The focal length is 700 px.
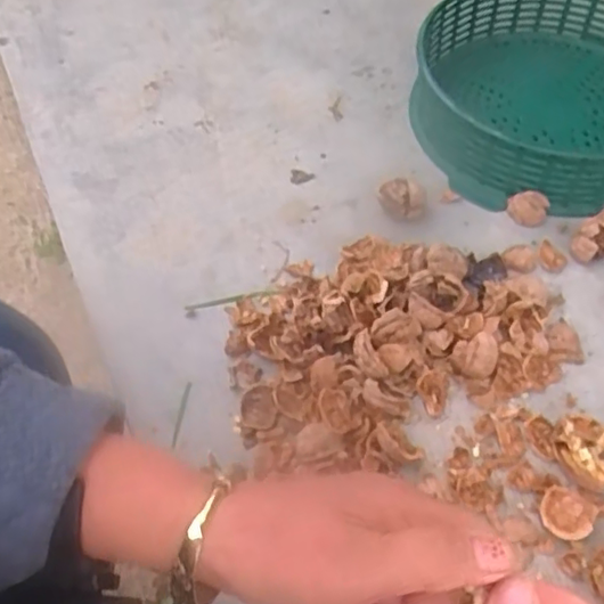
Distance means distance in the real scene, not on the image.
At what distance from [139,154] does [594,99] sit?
398 mm

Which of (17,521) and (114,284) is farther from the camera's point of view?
(114,284)

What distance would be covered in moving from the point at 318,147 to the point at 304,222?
0.086 meters

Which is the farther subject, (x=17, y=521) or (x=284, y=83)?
(x=284, y=83)

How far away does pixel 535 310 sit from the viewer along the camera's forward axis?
0.474m

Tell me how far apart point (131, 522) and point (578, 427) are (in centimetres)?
27.8

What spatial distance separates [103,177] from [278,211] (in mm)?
149

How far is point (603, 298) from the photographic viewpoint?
497mm

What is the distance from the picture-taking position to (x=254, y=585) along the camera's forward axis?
25.2 cm

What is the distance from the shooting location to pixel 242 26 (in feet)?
2.271

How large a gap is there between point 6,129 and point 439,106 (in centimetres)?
65.0

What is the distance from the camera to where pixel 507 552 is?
0.804 ft

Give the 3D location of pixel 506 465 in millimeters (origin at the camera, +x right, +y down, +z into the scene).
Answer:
(126, 101, 422)

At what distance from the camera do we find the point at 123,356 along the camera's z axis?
0.477 meters

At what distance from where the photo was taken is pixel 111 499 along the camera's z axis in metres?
0.266

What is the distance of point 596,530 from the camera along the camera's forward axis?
0.400 metres

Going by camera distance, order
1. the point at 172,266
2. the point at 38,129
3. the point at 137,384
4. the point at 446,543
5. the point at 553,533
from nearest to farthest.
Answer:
the point at 446,543 < the point at 553,533 < the point at 137,384 < the point at 172,266 < the point at 38,129

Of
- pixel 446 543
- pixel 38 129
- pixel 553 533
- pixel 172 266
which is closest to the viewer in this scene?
pixel 446 543

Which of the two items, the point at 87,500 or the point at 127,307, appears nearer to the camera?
the point at 87,500

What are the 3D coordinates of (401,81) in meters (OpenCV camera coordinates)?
(0.091, -0.201, 0.638)

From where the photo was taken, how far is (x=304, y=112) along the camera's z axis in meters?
0.624

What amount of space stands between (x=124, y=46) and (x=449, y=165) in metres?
0.333

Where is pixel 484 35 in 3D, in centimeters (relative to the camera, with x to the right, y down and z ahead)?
(17.8, -25.8, 67.8)
